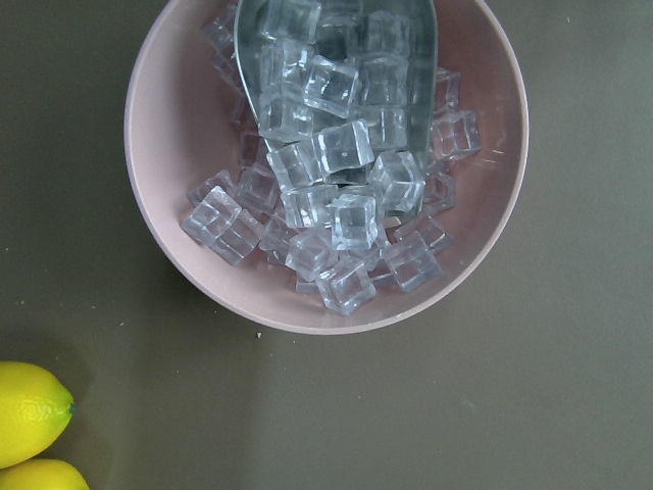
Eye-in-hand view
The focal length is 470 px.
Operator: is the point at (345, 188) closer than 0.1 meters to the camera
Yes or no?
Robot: no
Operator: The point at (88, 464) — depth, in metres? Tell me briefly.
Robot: Depth: 0.346 meters.
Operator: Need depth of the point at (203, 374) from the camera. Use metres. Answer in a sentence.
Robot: Its depth is about 0.341 meters.
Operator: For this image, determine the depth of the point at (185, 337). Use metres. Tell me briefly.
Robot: Depth: 0.340 meters.
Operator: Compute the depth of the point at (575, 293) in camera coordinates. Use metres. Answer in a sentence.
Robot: I'd estimate 0.335 meters.
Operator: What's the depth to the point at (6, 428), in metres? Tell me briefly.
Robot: About 0.295 meters.
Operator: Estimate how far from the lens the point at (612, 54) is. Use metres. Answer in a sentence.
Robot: It's roughly 0.326 meters from the lens.
